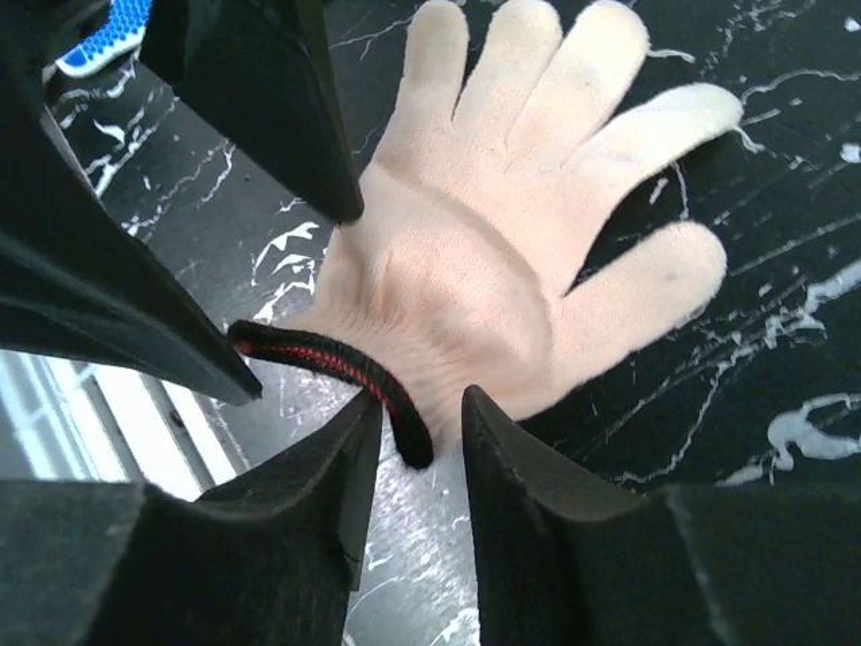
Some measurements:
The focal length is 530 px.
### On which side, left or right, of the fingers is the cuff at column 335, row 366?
left

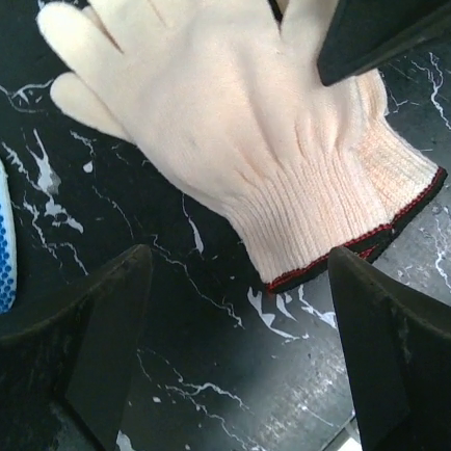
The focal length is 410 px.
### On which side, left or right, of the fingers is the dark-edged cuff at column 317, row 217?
right

